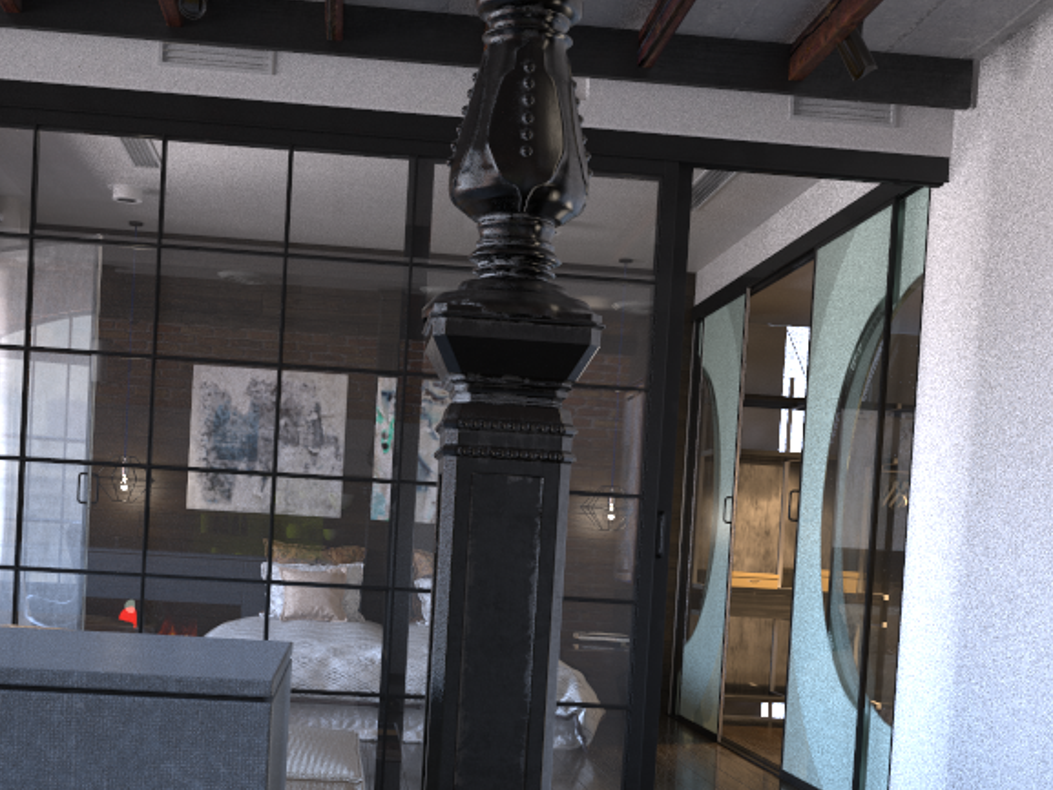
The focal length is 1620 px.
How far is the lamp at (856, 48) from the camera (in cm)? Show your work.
Opposite edges: (848, 34), (863, 77)
Actual size: about 14.3 cm
Size in pixels = sqrt((863 - 848)^2 + (77 - 34)^2) = 46 px
Depth = focal length * actual size / size in pixels = 1620 * 14.3 / 46 = 503.6 cm
